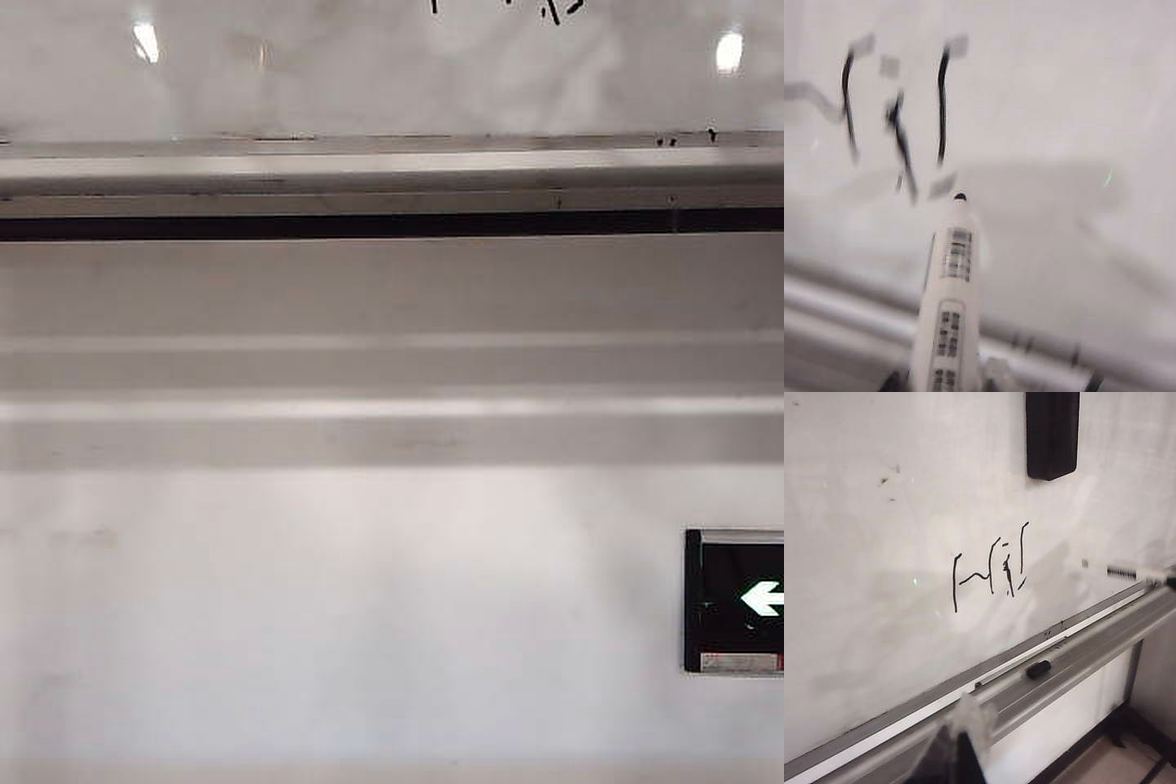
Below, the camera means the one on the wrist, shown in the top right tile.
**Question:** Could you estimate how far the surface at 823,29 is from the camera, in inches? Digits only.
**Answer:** 9

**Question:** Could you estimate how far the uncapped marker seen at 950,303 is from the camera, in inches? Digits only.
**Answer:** 5

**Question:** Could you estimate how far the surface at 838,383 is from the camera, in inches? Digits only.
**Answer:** 11

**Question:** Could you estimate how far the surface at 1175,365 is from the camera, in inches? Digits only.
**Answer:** 11

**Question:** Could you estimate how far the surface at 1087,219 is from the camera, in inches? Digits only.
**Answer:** 9

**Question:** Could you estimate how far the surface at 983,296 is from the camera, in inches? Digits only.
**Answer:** 11

